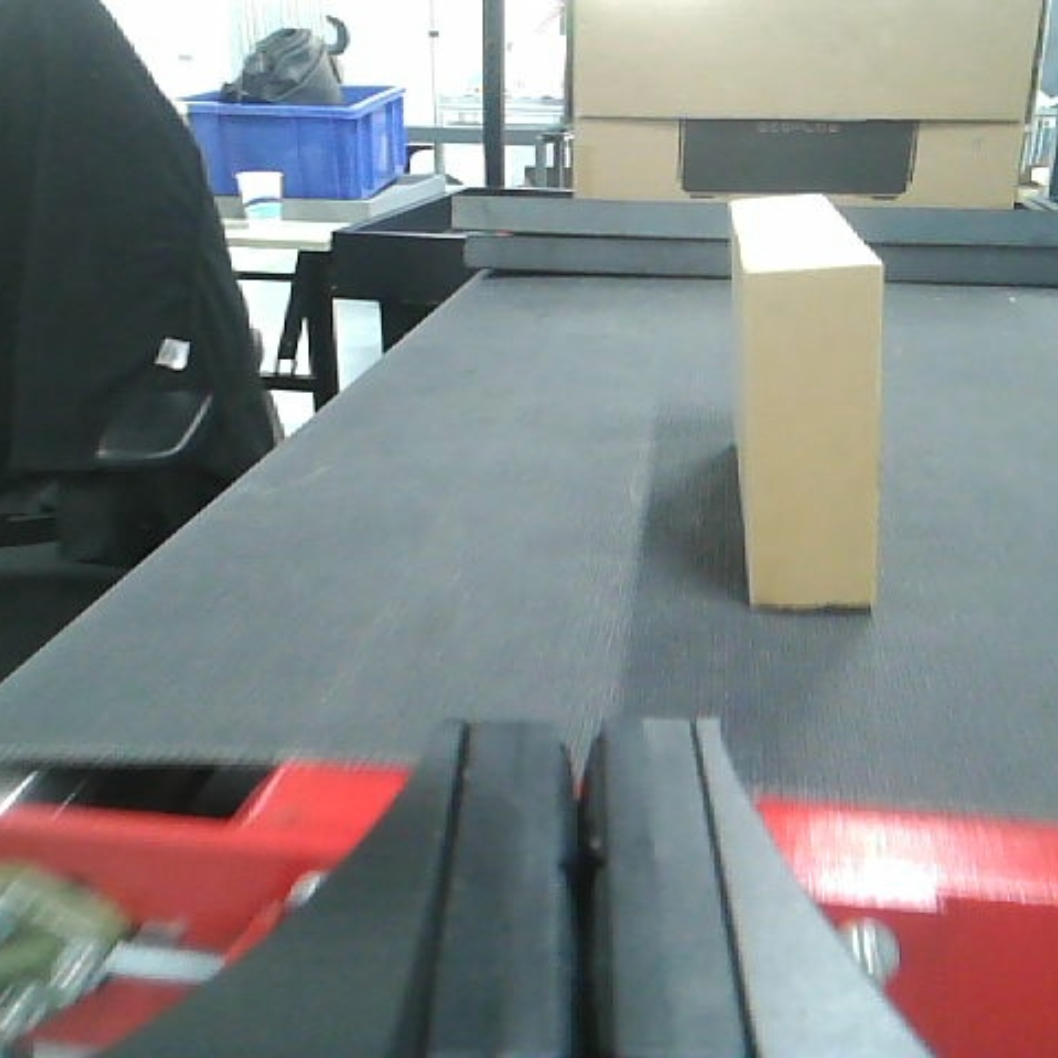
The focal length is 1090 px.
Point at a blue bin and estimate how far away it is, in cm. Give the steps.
Location: (336, 153)
Endpoints: (295, 106), (295, 197)
Apparent span = 197 - 106 = 91 px
Real span: about 14.5 cm
Depth = focal length * real span / apparent span = 1090 * 14.5 / 91 = 173.7 cm
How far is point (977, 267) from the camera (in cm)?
110.2
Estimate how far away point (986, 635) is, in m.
0.45
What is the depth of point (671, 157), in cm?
113.4
